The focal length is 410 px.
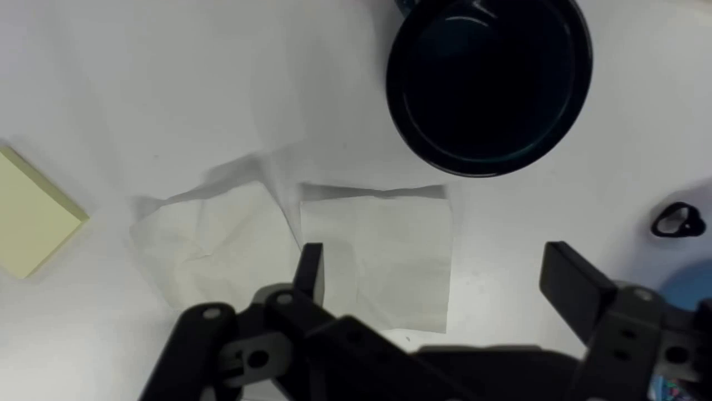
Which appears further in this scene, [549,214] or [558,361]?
[549,214]

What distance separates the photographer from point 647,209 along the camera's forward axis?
0.327 m

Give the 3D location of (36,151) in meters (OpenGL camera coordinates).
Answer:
(-0.245, 0.039, -0.311)

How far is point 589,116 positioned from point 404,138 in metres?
0.174

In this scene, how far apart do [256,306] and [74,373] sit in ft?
1.213

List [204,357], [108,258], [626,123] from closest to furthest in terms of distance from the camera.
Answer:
1. [204,357]
2. [626,123]
3. [108,258]

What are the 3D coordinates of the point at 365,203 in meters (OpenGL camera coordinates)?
(0.005, 0.001, -0.325)

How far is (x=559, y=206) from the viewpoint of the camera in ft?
1.072

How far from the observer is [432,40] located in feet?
0.907

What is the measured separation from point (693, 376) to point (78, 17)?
1.225 ft

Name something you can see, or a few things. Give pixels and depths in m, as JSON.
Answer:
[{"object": "crumpled napkin", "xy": [217, 245], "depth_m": 0.333}, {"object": "flat white napkin", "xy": [384, 262], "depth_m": 0.342}]

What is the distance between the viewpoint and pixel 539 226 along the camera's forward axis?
33.2 centimetres

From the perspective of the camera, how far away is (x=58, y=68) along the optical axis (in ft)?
0.955

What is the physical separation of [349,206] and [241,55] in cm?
13.7

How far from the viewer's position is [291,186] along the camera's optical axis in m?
0.321

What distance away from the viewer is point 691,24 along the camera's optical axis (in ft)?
0.925

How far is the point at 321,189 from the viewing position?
1.056ft

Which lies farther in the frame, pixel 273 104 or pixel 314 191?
pixel 314 191
